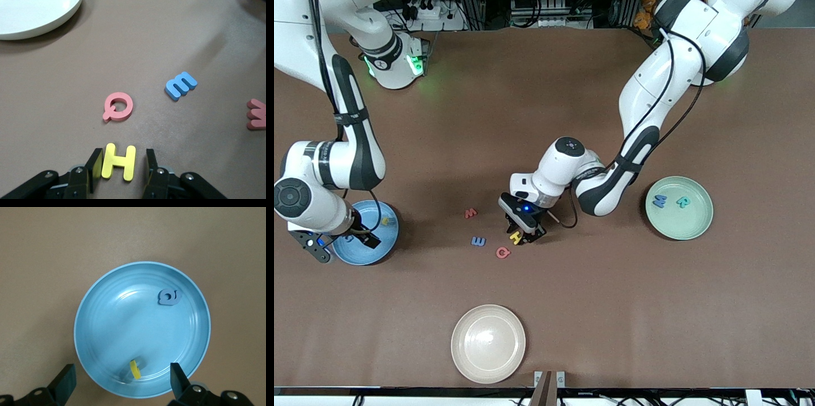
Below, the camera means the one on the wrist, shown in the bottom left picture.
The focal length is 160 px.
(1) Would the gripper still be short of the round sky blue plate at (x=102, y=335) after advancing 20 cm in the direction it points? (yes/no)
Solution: no
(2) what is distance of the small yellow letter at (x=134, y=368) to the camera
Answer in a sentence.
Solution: The small yellow letter at (x=134, y=368) is at a depth of 23.2 cm.
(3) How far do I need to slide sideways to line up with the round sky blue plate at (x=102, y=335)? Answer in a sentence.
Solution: Relative to the jaws, the side-to-side position of the round sky blue plate at (x=102, y=335) is 3.6 cm left.
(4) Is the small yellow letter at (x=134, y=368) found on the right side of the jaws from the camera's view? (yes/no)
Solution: yes
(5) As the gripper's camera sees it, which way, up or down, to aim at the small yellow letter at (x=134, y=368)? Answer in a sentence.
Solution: To aim directly at the small yellow letter at (x=134, y=368), the end effector must shift, in its own camera frame, down.
